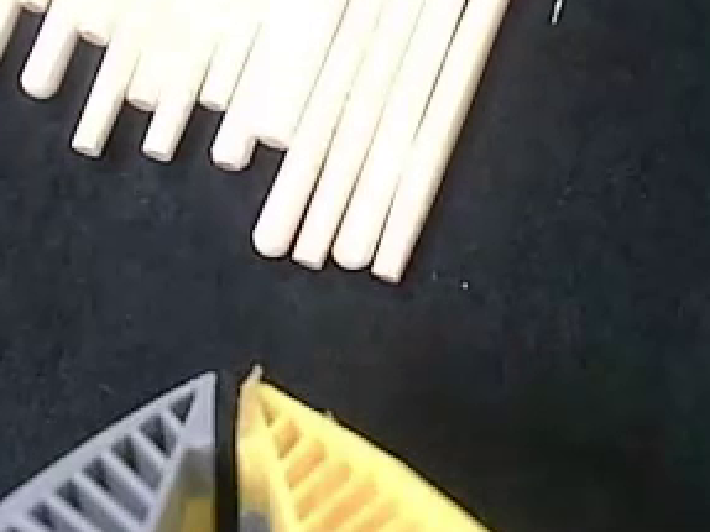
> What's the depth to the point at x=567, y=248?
15.9 centimeters
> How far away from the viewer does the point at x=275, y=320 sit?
15.9 centimeters
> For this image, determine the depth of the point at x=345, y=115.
16.4 centimeters
